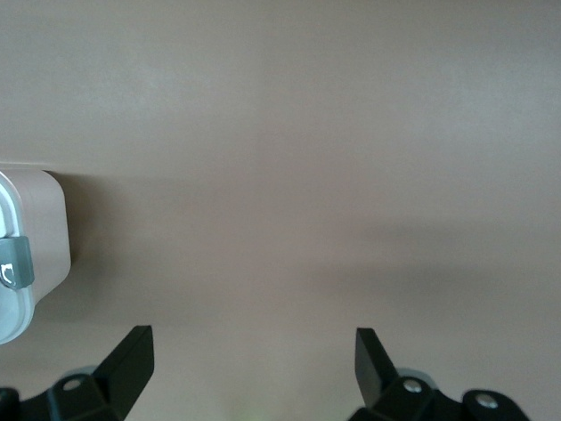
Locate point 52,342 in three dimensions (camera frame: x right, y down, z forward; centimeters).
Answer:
(-40.6, 23.5, 60.9)

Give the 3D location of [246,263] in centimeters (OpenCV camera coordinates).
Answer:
(-5.8, 8.9, 58.1)

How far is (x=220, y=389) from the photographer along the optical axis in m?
0.63

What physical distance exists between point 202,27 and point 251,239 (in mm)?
335

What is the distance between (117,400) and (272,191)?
1.477 ft

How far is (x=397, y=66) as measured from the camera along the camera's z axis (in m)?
0.52

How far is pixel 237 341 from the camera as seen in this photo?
2.004ft

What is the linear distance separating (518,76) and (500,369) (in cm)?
51.0

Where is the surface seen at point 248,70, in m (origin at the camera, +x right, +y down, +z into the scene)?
(-0.048, -0.212, 0.521)

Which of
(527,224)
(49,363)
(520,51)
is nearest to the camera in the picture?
(520,51)

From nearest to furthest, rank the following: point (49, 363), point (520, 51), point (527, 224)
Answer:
point (520, 51) → point (527, 224) → point (49, 363)

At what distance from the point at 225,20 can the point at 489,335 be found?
2.262ft

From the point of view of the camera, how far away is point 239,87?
0.53 m

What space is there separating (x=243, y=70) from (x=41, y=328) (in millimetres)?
565

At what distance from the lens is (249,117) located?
1.754 ft

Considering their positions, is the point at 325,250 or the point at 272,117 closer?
the point at 272,117

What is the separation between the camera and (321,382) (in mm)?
628

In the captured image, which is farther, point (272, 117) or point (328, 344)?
point (328, 344)

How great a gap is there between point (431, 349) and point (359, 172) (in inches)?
13.80

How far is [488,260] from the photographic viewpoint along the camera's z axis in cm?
58.4

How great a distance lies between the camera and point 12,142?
539 mm

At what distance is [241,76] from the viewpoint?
523 millimetres
